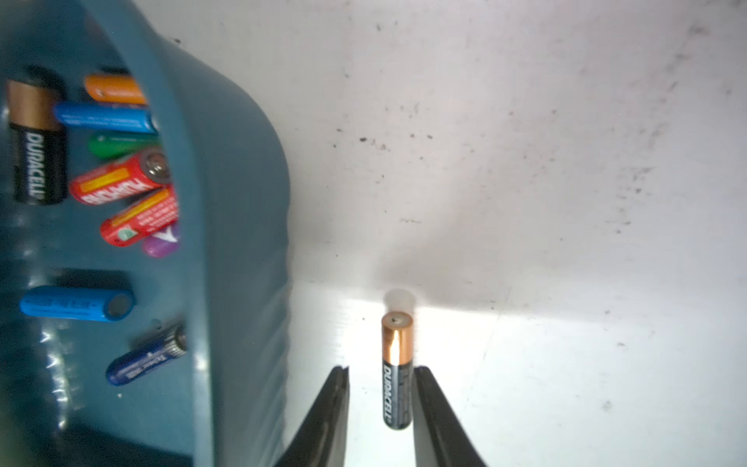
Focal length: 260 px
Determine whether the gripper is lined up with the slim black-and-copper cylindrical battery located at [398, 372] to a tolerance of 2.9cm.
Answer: Yep.
